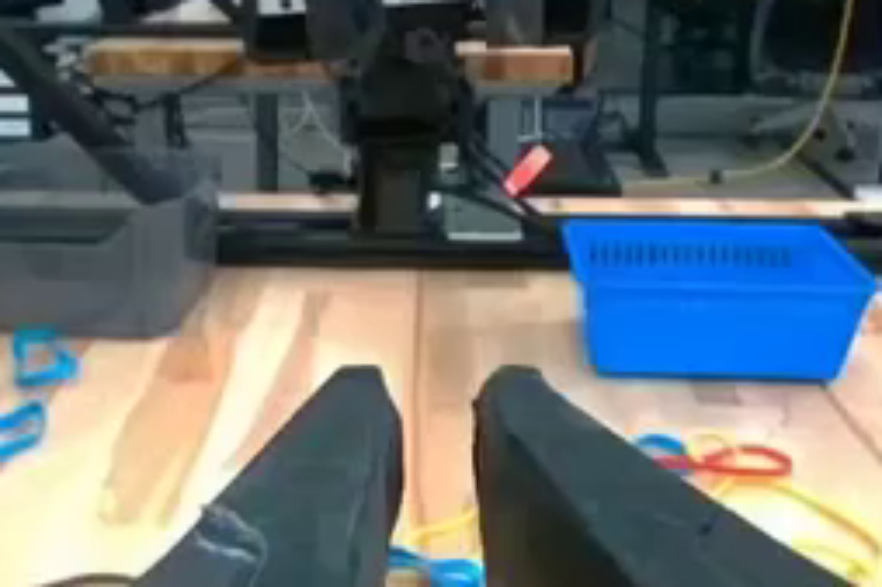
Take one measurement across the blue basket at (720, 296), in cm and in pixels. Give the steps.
Real size ~ 14.1 cm
Opposite edges: (585, 302), (869, 302)
Size in pixels = 869 - 585 = 284 px
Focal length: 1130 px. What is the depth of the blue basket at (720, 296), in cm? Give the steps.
Depth = focal length * real size / size in pixels = 1130 * 14.1 / 284 = 56.1 cm
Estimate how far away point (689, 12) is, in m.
3.826
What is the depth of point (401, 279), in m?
0.752
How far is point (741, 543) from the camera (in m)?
0.070
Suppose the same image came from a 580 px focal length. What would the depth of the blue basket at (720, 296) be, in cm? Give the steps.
Depth = focal length * real size / size in pixels = 580 * 14.1 / 284 = 28.8 cm
